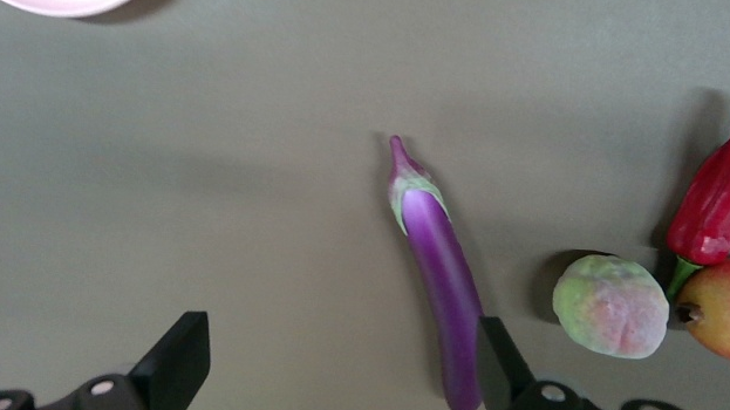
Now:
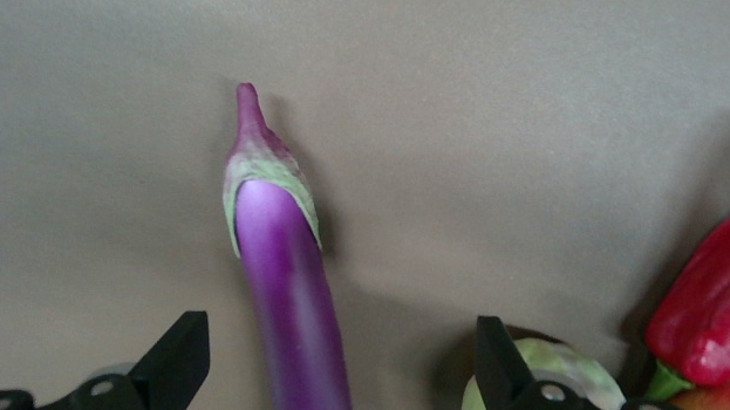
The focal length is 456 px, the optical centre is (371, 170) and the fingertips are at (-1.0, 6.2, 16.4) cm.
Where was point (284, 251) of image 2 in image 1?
[433, 227]
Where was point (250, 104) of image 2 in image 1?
[399, 147]
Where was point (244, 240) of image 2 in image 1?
[409, 225]
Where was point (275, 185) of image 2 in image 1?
[422, 191]
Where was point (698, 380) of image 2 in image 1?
[703, 262]
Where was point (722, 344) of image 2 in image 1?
[714, 237]
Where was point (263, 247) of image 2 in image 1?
[420, 228]
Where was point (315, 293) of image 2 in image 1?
[452, 248]
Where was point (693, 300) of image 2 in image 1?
[692, 213]
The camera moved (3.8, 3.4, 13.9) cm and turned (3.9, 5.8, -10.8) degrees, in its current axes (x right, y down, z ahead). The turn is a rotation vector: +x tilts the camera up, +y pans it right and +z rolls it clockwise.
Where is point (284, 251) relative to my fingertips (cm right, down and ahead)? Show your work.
In image 1: (433, 227)
Lens distortion: small
Without the rotation = (433, 227) rotated by (-3.9, -5.8, 10.8) degrees = (372, 265)
Shift in x = 372 - 284 = 88 px
Pixels from centre = 372 - 371 = 1 px
Depth = (focal length * move right - pixels from centre * move ahead) / shift = (456 * 3.8 - 1 * 13.9) / 88 = (1732.8 - 13.9) / 88 = 1718.9 / 88 = 19.5 cm
Right of the camera = (x - centre x) * depth / focal length = (284 - 371) * 19.5 / 456 = -3.7 cm
Down from the camera = (y - centre y) * depth / focal length = (251 - 170) * 19.5 / 456 = 3.5 cm
Offset = (right, down, depth) - fingertips = (-3.7, 3.5, 19.5) - (-1.0, 6.2, 16.4) = (-2.7, -2.7, 3.1) cm
Between the fingers? no
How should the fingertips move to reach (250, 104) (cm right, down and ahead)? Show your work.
In image 1: (399, 147)
Lens distortion: small
Without the rotation = (399, 147) rotated by (-3.9, -5.8, 10.8) degrees = (354, 179)
Shift in x = 354 - 250 = 104 px
Pixels from centre = 354 - 371 = -17 px
Depth = (focal length * move right - pixels from centre * move ahead) / shift = (456 * 3.8 - (-17) * 13.9) / 104 = (1732.8 - (-236.3)) / 104 = 1969.1 / 104 = 18.9 cm
Right of the camera = (x - centre x) * depth / focal length = (250 - 371) * 18.9 / 456 = -5.0 cm
Down from the camera = (y - centre y) * depth / focal length = (104 - 170) * 18.9 / 456 = -2.7 cm
Offset = (right, down, depth) - fingertips = (-5.0, -2.7, 18.9) - (-1.0, 6.2, 16.4) = (-4.0, -8.9, 2.5) cm
Between the fingers? no
